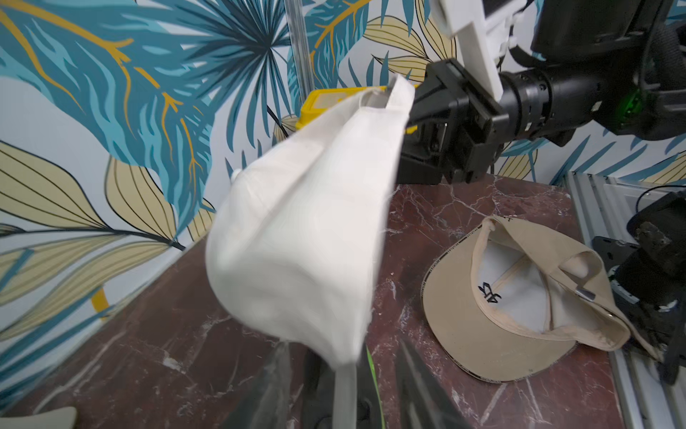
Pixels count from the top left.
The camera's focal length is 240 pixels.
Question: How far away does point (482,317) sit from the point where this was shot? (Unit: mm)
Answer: I'd estimate 335 mm.

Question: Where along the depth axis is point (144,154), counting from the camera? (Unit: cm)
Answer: Approximately 44 cm.

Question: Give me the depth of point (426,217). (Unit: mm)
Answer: Estimated at 525 mm.

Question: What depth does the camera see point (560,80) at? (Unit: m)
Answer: 0.20 m or so.

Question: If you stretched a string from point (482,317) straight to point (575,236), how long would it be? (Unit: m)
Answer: My estimate is 0.30 m.

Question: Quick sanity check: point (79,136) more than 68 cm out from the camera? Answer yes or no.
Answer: no

